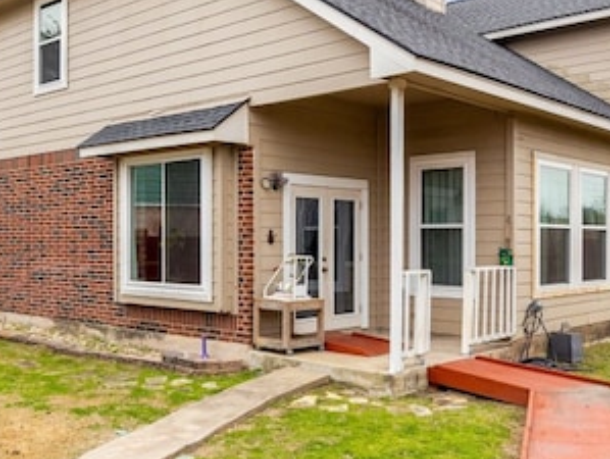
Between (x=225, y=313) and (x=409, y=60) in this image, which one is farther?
(x=225, y=313)

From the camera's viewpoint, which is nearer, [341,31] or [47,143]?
[341,31]

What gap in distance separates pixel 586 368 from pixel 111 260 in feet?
20.9

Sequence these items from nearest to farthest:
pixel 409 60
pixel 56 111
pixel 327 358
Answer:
1. pixel 409 60
2. pixel 327 358
3. pixel 56 111

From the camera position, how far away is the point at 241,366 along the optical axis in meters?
8.50

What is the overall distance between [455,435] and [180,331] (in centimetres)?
450

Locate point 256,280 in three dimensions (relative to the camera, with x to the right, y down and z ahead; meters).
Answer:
(-0.56, 0.59, 8.60)

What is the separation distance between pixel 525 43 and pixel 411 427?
344 inches

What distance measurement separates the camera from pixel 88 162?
10812 mm

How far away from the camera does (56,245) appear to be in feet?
37.4

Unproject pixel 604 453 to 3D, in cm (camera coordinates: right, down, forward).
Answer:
(216, 162, 531)

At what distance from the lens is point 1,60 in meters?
12.8

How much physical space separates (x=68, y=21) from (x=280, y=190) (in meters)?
4.90

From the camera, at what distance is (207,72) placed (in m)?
9.26

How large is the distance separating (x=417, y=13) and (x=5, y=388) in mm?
7151

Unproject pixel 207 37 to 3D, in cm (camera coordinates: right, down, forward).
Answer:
(-119, -234, 926)

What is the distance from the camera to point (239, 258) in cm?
871

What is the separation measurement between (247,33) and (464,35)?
12.8 feet

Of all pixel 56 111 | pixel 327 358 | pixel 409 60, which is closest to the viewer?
pixel 409 60

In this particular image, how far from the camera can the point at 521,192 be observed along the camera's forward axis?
359 inches

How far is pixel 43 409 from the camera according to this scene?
700 centimetres

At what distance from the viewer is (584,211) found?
417 inches

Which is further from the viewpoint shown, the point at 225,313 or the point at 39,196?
the point at 39,196
